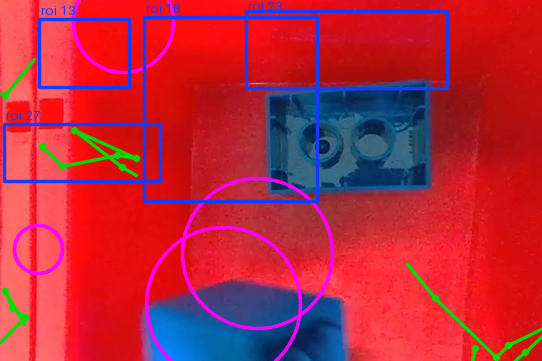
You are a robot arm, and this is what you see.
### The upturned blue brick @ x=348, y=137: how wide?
3.0 cm

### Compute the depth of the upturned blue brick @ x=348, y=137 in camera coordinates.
14.4 cm

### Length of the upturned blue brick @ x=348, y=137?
4.6 cm

